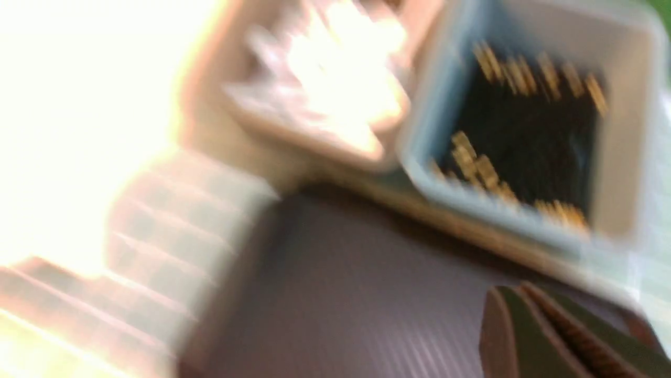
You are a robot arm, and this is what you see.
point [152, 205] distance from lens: 533 millimeters
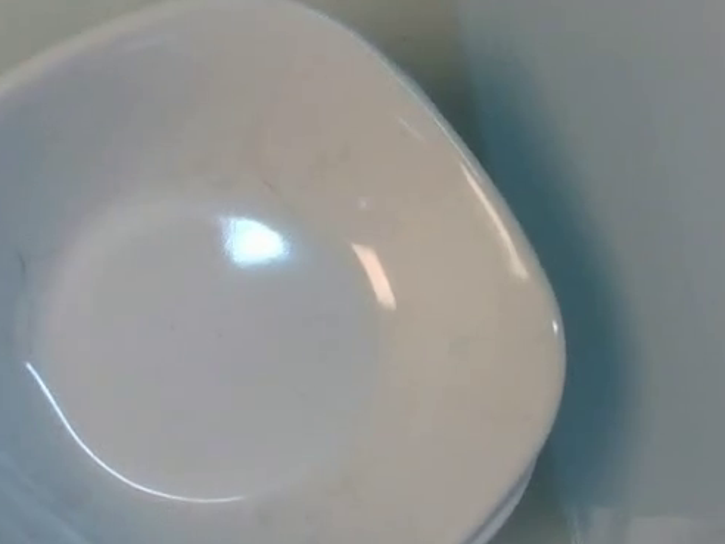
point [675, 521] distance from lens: 296 millimeters
